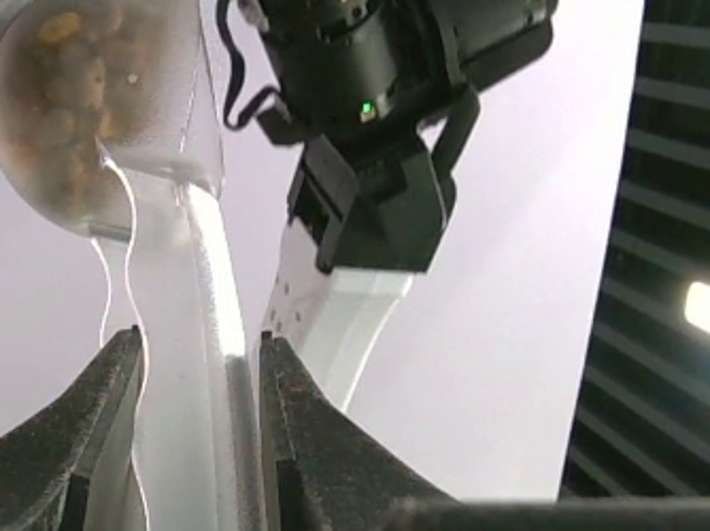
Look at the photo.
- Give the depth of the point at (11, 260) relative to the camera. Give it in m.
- 0.741 m, roughly.
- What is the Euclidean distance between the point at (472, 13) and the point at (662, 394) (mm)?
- It comes to 2428 mm.
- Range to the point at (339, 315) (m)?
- Somewhere near 0.435 m.
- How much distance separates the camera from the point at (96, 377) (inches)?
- Roughly 4.6 in from the viewpoint.
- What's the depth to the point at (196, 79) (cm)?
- The point at (196, 79) sits about 16.8 cm away.
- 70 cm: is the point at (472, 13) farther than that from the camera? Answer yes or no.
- No
